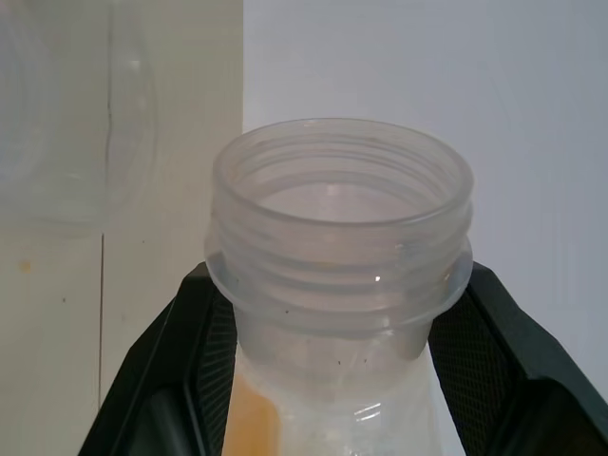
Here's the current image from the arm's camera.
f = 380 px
The image puts the surface at [496, 436] at a depth of 63 millimetres.
The camera is separated from the surface at [241, 306] by 72 millimetres.
Relative to the camera, the surface at [479, 330] sits at a depth of 67 millimetres.
The surface at [104, 312] lies at roughly 294 millimetres from the camera.
